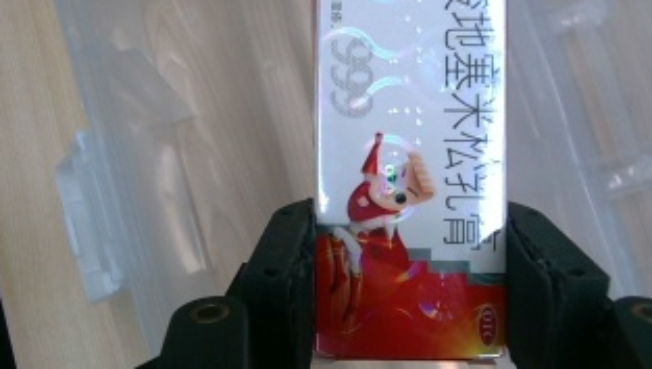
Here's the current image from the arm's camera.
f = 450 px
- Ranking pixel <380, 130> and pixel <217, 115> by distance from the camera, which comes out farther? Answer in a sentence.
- Given pixel <380, 130> and pixel <217, 115>, the farther one from the lens is pixel <217, 115>.
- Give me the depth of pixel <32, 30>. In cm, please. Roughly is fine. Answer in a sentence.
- In camera coordinates, pixel <32, 30> has a depth of 30 centimeters.
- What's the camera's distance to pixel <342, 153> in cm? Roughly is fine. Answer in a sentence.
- Pixel <342, 153> lies at roughly 9 centimeters from the camera.
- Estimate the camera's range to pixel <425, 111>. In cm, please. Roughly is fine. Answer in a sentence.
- Measured from the camera, pixel <425, 111> is 9 centimeters away.
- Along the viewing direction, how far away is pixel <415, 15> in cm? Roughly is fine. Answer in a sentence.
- The distance from the camera to pixel <415, 15> is 9 centimeters.
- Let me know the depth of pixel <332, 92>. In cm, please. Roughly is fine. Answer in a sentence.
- Pixel <332, 92> sits 9 centimeters from the camera.
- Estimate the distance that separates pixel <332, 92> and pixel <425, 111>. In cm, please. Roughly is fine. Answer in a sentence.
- Pixel <332, 92> and pixel <425, 111> sit about 2 centimeters from each other.
